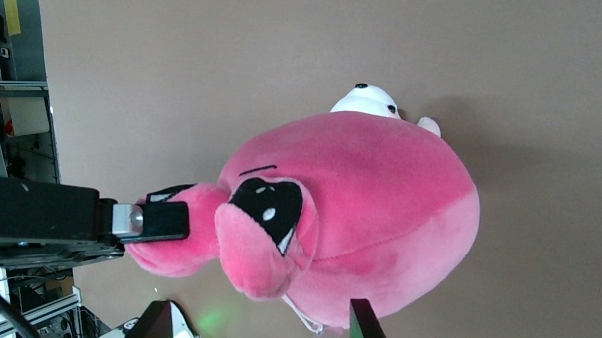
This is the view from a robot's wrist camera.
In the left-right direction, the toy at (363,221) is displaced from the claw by 53mm right.
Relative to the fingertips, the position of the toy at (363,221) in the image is higher.
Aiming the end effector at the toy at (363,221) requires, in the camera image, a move up.
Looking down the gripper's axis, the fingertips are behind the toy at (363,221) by 45mm.
